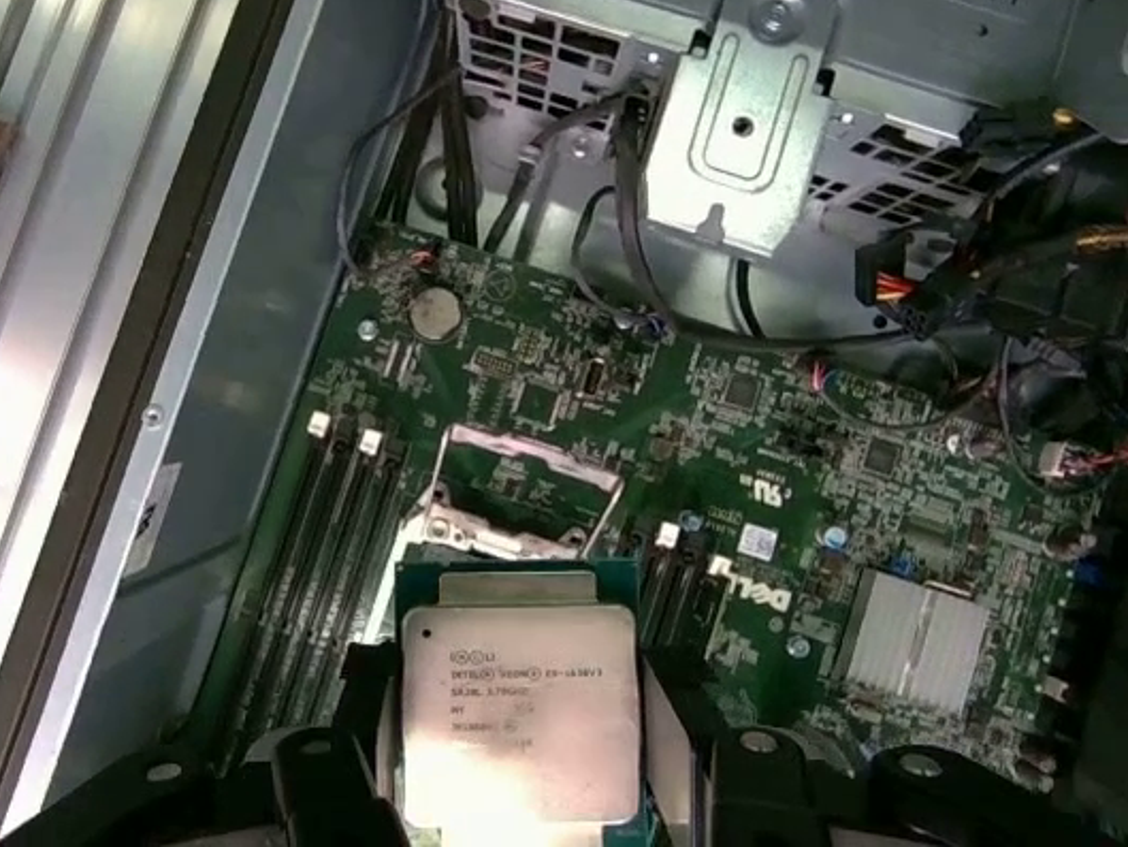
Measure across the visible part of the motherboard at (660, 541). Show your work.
Actual size ~ 30.5 cm
Opposite edges: (276, 474), (1063, 613)
Apparent size = sqrt((1063 - 276)**2 + (613 - 474)**2) = 799 px
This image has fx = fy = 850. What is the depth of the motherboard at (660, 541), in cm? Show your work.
Distance = focal length * actual size / apparent size = 850 * 30.5 / 799 = 32.4 cm
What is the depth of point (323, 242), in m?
0.296
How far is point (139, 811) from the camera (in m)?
0.091
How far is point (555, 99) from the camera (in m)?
0.326
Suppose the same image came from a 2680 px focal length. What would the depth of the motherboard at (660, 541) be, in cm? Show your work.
Distance = focal length * actual size / apparent size = 2680 * 30.5 / 799 = 102.3 cm
